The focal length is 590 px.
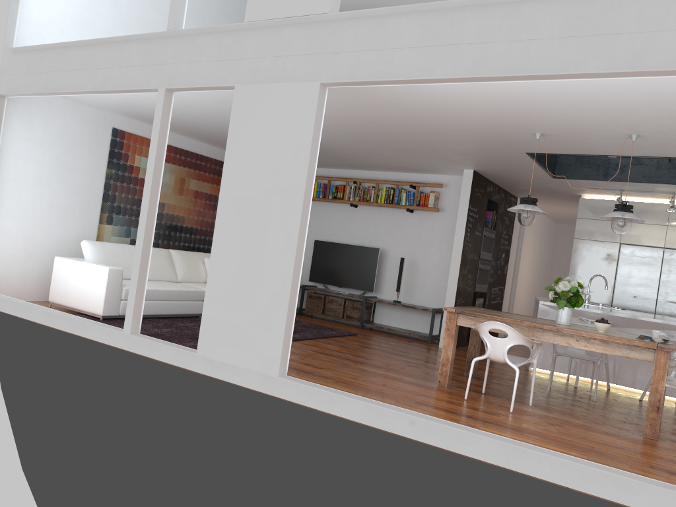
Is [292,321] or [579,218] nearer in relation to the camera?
[292,321]

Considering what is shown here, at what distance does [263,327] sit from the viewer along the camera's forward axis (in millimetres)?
4206

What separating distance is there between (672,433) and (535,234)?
7.12 m

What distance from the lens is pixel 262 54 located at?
4530 millimetres

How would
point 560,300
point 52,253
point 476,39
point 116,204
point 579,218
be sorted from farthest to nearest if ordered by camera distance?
point 579,218 → point 116,204 → point 52,253 → point 560,300 → point 476,39

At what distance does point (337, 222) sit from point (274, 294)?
5693 mm

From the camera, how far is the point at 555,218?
41.2 feet

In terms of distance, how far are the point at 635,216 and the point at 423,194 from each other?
4.04 meters

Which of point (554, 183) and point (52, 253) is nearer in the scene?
point (52, 253)

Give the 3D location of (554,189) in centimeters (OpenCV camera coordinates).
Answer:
(326, -96, 879)

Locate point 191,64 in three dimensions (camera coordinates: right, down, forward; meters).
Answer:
(-1.24, -1.59, 4.92)

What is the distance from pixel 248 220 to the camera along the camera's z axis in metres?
4.35

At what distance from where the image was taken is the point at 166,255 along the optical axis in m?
7.80

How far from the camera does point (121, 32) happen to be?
7.68m

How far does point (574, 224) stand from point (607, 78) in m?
10.5

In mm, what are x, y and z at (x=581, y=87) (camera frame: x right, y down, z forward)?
(1737, -1186, 4181)

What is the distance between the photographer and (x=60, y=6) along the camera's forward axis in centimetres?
693

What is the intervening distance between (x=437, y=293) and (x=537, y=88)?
4.82 metres

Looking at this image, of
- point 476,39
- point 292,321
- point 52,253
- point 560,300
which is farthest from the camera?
point 52,253

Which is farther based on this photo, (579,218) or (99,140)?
(579,218)

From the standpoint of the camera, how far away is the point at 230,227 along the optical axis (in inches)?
175

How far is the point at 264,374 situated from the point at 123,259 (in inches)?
142

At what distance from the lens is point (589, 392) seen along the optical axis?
6.27 m
